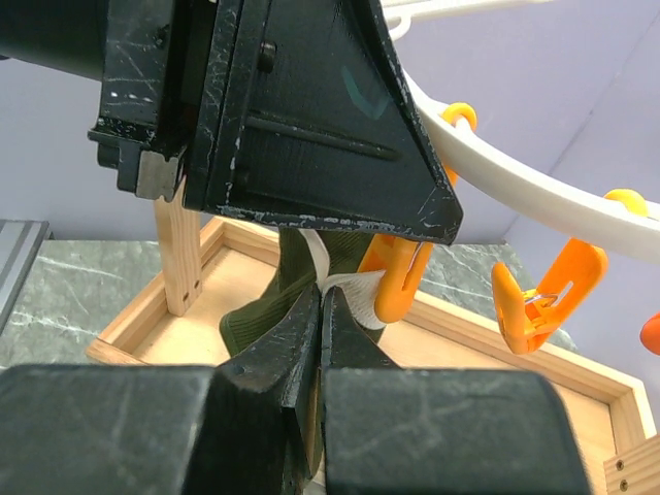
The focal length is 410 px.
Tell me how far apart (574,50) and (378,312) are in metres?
0.52

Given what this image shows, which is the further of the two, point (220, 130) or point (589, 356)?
point (589, 356)

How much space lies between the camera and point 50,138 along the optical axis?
17.75 inches

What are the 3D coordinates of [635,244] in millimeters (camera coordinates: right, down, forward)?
(76, 0, 103)

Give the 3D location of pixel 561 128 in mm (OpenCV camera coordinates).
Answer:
(325, -170, 584)

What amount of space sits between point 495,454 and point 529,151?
655 mm

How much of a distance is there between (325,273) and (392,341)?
38.4 centimetres

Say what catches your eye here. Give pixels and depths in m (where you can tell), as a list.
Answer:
- hanger (516,184)
- orange peg (397,281): 0.139 m
- underwear (269,309)

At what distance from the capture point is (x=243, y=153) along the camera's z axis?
97 millimetres

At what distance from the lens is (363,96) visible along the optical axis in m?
0.10

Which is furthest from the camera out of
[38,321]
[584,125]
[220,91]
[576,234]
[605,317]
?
[584,125]

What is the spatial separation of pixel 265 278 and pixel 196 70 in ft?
1.50

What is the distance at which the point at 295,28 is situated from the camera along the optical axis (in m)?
0.09

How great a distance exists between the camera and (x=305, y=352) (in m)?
0.09

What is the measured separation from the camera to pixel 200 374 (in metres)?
0.04

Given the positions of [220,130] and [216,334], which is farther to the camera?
[216,334]

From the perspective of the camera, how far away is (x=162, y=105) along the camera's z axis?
0.08m

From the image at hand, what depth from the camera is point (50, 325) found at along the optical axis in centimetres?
43.5
